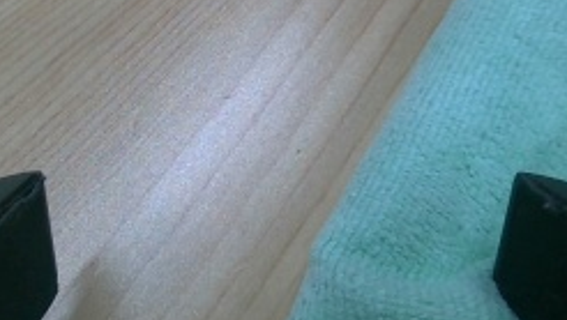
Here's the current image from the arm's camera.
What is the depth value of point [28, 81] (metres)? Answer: around 0.13 metres
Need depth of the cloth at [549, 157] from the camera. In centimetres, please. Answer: around 11 centimetres
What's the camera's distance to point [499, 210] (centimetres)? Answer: around 10 centimetres
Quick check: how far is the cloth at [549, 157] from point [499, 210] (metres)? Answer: around 0.02 metres
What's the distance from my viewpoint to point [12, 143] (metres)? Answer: around 0.13 metres
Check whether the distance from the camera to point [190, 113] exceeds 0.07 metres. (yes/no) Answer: yes
